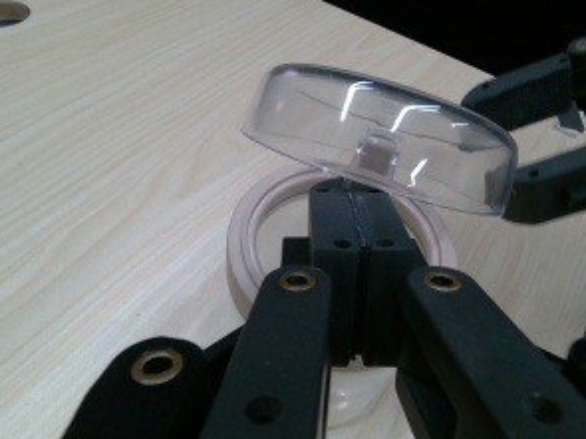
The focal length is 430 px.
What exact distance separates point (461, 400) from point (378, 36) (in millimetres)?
434

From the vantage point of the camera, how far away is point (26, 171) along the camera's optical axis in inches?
10.89

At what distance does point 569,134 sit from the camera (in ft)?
1.16

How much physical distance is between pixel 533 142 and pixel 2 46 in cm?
44.1

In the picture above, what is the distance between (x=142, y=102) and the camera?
1.084 ft

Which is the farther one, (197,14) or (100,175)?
(197,14)

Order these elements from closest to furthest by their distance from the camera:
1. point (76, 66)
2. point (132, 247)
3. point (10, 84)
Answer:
point (132, 247) < point (10, 84) < point (76, 66)

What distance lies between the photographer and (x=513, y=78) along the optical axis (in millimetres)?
163

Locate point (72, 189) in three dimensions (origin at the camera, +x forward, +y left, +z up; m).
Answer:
(0.271, 0.136, 0.018)

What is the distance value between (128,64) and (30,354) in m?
0.24

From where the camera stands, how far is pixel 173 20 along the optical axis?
41.2cm

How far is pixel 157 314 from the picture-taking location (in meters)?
0.22

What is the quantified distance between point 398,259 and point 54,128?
0.30 metres

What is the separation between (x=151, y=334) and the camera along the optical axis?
0.22 m

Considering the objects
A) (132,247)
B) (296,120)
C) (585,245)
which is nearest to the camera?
(296,120)

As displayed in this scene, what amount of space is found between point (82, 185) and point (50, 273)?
6.4cm

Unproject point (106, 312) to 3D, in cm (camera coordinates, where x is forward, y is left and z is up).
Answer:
(22.3, 9.4, -4.7)

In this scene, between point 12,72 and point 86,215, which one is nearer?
point 86,215

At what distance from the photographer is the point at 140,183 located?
10.98 inches

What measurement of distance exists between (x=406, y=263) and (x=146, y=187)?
0.749ft

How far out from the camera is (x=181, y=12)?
422 mm

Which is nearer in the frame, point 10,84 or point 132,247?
point 132,247

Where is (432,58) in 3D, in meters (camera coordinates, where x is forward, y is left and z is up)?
(0.414, -0.137, 0.158)
